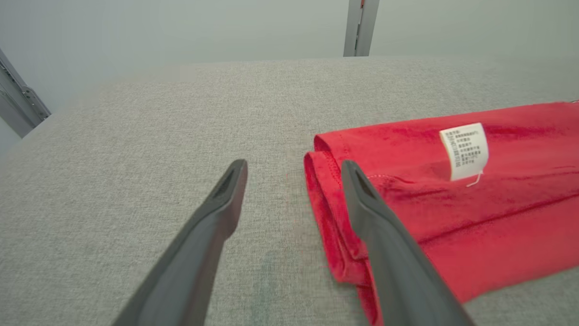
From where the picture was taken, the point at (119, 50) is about 624 mm away.
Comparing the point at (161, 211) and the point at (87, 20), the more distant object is the point at (87, 20).
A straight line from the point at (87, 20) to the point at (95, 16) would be 29 mm long.
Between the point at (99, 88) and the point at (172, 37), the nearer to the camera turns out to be the point at (99, 88).
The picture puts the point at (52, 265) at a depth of 147 mm.
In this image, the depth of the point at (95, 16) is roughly 561 mm.
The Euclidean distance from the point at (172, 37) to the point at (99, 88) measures 349 mm.
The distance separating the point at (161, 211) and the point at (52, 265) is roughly 76 mm.
